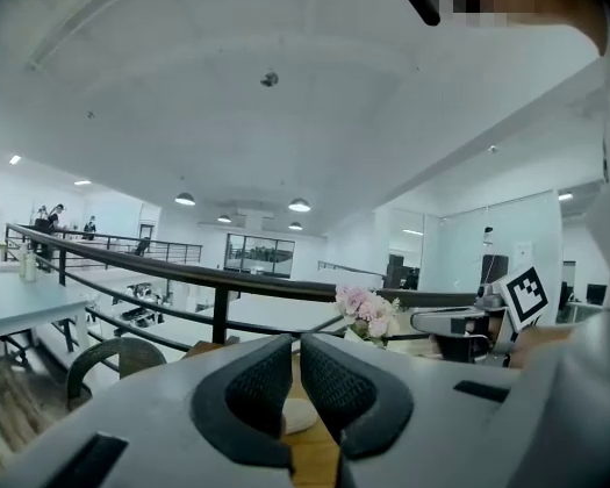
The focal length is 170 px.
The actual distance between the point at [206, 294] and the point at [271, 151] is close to 595.0 centimetres.
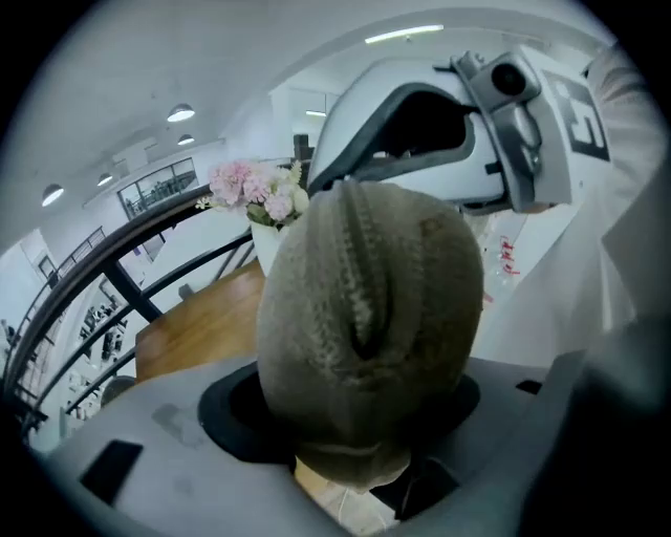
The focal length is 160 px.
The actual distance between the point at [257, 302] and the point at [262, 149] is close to 357.4 centimetres.
